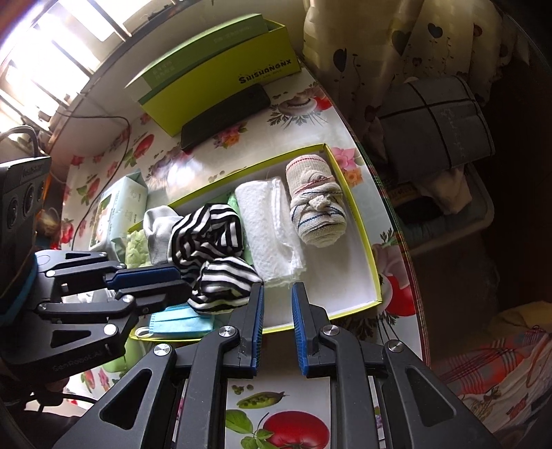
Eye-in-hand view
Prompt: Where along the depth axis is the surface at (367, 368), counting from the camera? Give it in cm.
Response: Depth: 6.3 cm.

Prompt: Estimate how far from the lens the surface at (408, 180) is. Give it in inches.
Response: I'd estimate 15.8 in.

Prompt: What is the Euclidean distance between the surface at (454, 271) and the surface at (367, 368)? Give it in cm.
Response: 61.2 cm or so.

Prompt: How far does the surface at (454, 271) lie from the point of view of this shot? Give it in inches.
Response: Close to 17.3 in.

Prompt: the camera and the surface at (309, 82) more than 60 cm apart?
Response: No

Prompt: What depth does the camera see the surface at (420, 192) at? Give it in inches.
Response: About 16.8 in.

